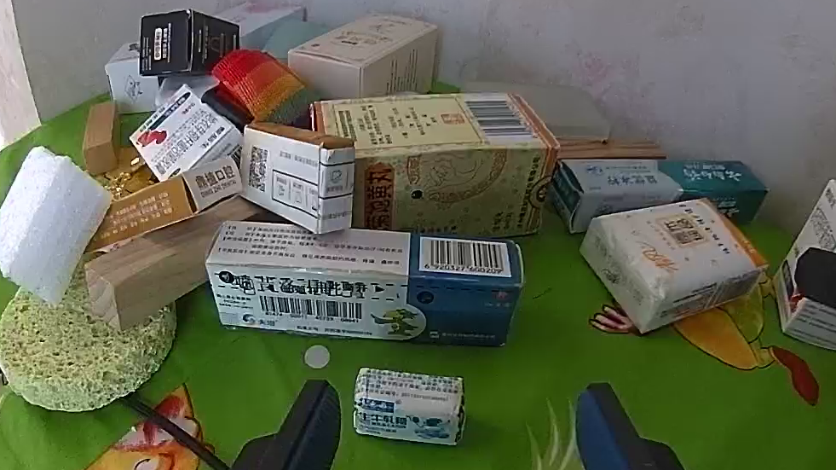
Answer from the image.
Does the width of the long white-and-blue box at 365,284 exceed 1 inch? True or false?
True

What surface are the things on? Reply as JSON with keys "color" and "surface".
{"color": "green", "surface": "tabletop with a colourful printed cover"}

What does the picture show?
A gripper's two dark jaws reach toward a cluttered green surface piled with small boxes, wooden blocks, packets and a sponge, with a pale wall behind.

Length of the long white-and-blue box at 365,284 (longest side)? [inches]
4.3 inches

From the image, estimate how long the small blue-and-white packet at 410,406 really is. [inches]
1.3 inches

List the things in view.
There are printed cardboard boxes, wooden blocks, a white foam block, a round yellow-green sponge, a striped knitted item, small wrapped packs and two gripper jaws.

